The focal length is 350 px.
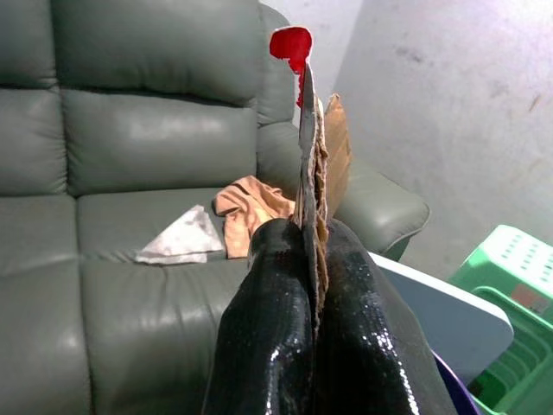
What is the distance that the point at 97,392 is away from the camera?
0.53 metres

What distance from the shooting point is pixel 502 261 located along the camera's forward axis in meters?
0.73

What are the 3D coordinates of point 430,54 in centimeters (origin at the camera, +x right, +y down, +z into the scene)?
(52.1, -53.3, 120.5)

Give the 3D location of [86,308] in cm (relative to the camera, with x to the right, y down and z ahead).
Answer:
(-31.7, 16.3, 57.1)

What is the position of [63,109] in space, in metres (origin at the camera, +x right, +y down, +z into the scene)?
(-0.535, -0.246, 0.858)

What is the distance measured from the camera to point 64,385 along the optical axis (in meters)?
0.50

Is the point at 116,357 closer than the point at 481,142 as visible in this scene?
Yes

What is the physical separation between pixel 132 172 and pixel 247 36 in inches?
19.79

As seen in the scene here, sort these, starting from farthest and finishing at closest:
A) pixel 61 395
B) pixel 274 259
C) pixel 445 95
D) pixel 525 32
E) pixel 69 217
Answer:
pixel 445 95 → pixel 525 32 → pixel 69 217 → pixel 61 395 → pixel 274 259

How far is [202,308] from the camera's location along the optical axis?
628mm

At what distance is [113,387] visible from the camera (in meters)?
0.54

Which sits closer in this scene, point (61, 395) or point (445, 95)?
point (61, 395)

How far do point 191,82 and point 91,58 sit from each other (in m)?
0.24

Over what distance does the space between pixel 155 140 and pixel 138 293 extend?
17.74 inches

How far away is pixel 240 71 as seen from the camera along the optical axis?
100.9cm

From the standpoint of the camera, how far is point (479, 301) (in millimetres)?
509

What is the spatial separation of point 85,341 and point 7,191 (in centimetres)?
50.2

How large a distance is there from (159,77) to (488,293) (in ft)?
3.07

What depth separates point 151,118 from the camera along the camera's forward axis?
91.8cm

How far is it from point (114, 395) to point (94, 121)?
0.64m

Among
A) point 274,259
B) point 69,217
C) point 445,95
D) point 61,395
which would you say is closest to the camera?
point 274,259

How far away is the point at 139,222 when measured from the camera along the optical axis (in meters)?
0.80
